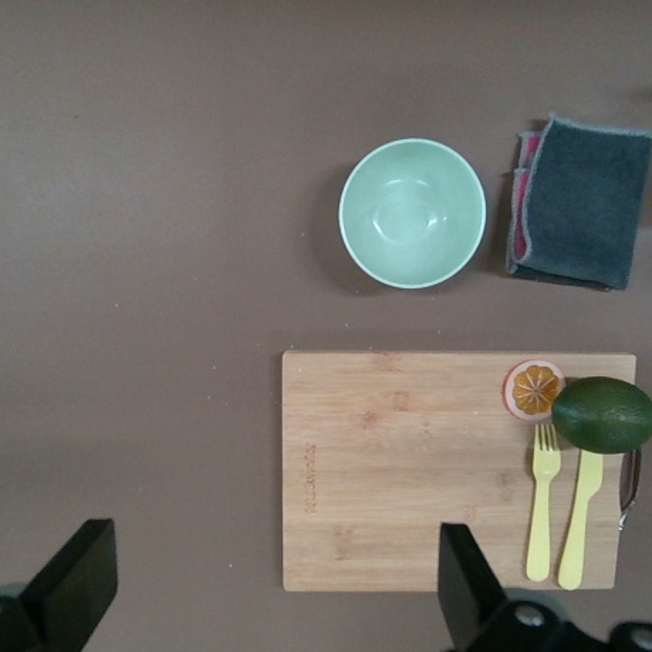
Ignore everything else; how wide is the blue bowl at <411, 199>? About 11.9 cm, judging by the image.
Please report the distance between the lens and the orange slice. The orange slice sits about 50.4 cm away.
